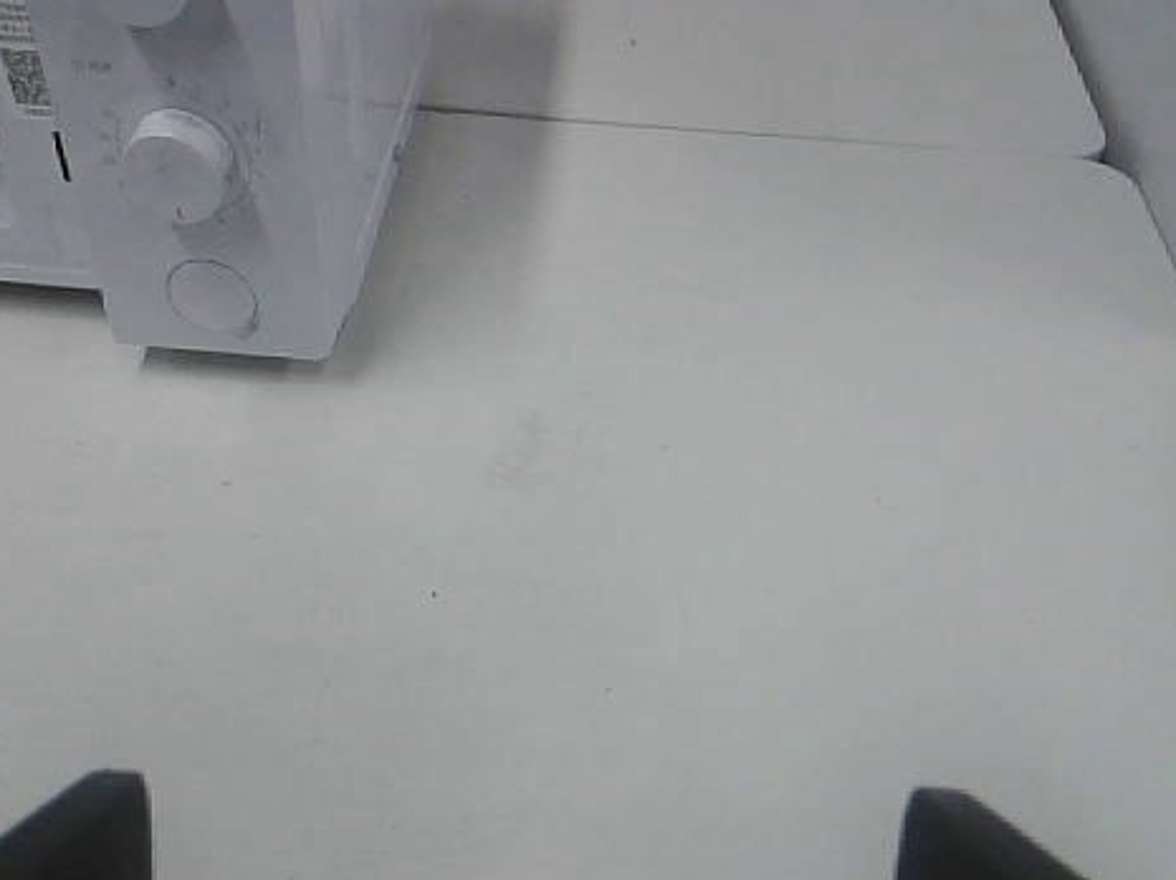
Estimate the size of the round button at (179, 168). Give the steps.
True size ≈ 3.8 cm
Opposite edges: (155, 211), (207, 121)
Size in pixels = √((207 - 155)² + (211 - 121)²) = 104 px
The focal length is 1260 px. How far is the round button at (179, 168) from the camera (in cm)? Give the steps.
Distance from the camera = focal length · true size / size in pixels = 1260 · 3.8 / 104 = 46.0 cm
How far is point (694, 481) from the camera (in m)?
0.516
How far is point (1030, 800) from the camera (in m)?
0.421
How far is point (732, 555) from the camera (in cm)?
48.9
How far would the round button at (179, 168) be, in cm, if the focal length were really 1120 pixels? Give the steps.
Distance from the camera = focal length · true size / size in pixels = 1120 · 3.8 / 104 = 40.9 cm
